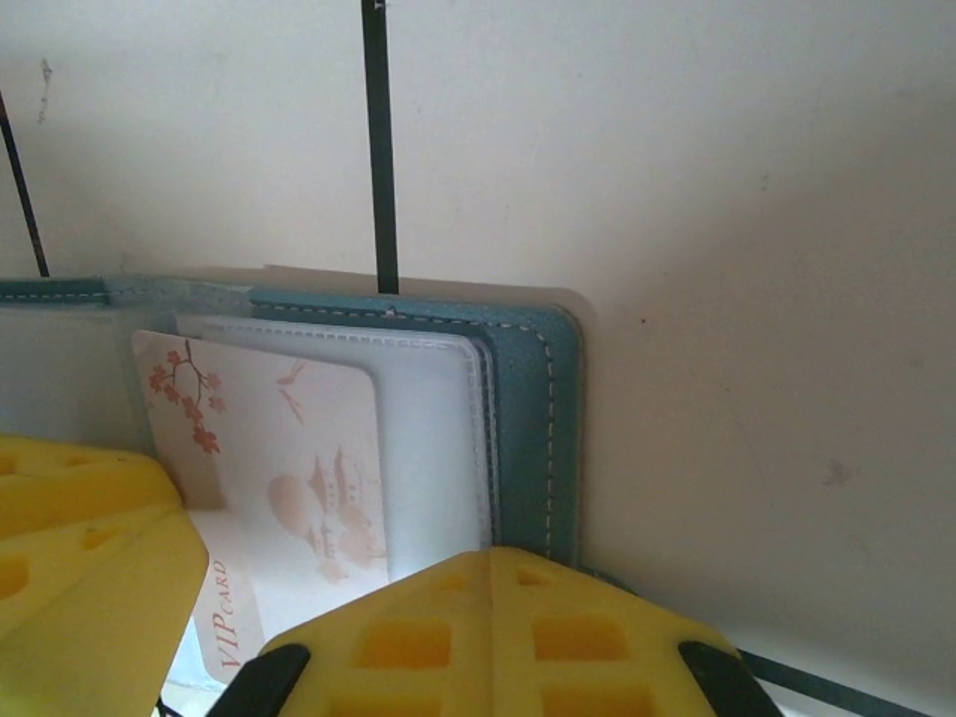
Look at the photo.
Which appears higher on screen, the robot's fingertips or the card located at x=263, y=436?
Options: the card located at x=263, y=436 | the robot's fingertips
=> the card located at x=263, y=436
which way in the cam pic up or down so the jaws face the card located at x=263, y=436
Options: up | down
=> up
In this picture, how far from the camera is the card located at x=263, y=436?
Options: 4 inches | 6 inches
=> 4 inches
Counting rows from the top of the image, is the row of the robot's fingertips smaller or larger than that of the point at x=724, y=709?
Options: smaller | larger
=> smaller
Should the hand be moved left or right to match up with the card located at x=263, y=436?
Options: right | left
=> left
